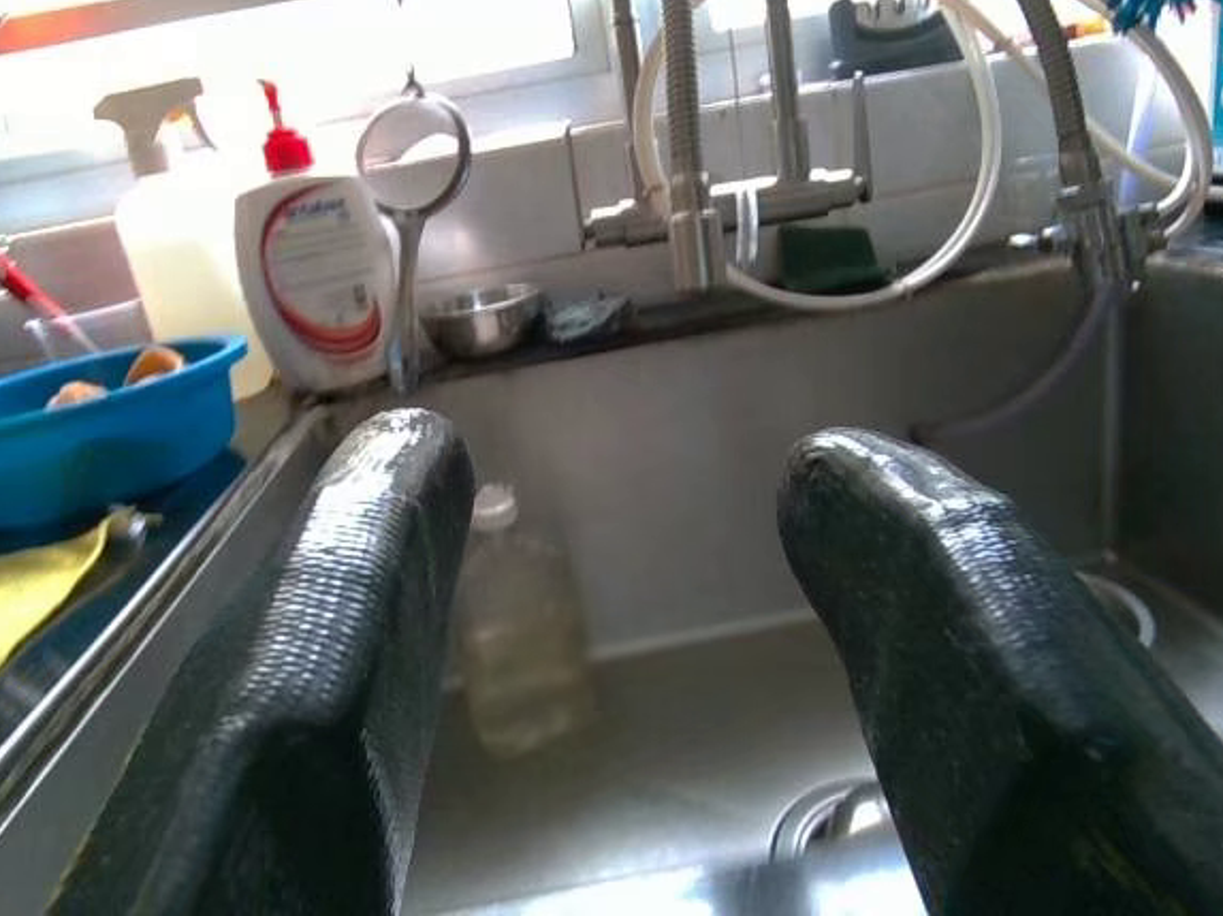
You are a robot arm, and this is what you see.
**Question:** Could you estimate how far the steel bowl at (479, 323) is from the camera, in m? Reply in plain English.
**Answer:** The distance from the camera to the steel bowl at (479, 323) is 0.543 m.

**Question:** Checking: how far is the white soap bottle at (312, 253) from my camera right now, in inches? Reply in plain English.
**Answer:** From where the picture was taken, the white soap bottle at (312, 253) is about 20.5 in away.

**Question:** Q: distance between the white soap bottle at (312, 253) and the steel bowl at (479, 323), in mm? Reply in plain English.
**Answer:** The actual distance between the white soap bottle at (312, 253) and the steel bowl at (479, 323) is close to 110 mm.

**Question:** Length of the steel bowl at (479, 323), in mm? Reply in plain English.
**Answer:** Judging from the image, the steel bowl at (479, 323) is about 75 mm long.

